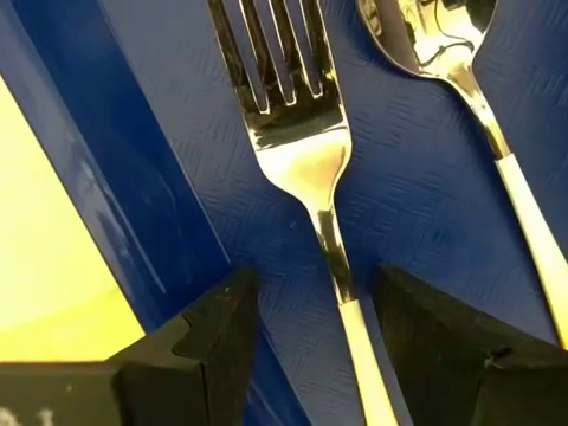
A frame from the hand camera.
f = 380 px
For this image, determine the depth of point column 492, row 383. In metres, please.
0.055m
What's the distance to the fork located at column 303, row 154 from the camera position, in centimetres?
10.2cm
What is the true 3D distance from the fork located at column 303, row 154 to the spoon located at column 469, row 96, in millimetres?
45mm
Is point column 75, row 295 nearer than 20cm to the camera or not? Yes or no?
yes
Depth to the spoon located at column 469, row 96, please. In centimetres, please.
9.8cm
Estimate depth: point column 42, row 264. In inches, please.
4.3in
